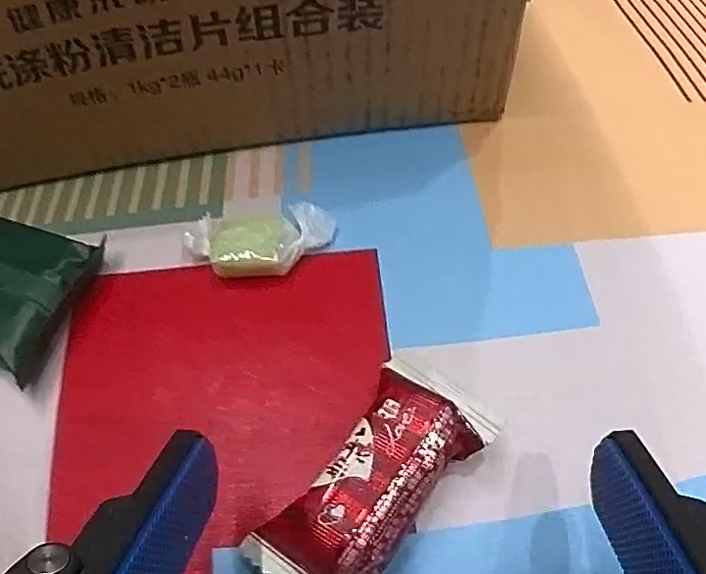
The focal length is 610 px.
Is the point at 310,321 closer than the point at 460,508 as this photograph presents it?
No

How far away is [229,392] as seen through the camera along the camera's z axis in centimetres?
16.0

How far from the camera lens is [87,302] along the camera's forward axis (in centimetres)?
17.9

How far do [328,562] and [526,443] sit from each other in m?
0.06

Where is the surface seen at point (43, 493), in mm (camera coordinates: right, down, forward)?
(-86, 56, 144)

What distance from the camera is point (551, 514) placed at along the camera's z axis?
136mm

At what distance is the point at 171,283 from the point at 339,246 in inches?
2.10

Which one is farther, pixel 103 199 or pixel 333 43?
pixel 103 199

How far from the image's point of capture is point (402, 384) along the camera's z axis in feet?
0.47

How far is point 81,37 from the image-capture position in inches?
6.24

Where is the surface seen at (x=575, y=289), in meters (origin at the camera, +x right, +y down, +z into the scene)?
(0.067, 0.001, 0.173)

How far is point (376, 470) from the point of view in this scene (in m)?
0.13

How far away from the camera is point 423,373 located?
0.15 m

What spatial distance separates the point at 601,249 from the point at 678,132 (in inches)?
3.10

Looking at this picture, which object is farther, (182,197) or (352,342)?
(182,197)

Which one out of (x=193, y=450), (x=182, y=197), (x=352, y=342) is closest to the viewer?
(x=193, y=450)

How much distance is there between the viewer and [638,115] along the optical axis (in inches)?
8.61

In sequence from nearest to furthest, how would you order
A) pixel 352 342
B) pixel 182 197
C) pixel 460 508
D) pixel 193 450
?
pixel 193 450
pixel 460 508
pixel 352 342
pixel 182 197

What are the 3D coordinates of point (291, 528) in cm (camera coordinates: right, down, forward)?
(-1.4, 5.3, 12.5)

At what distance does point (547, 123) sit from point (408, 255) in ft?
0.28

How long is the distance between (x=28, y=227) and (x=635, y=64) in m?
0.26

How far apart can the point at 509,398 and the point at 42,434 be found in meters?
0.13

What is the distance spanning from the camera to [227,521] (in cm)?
14.0
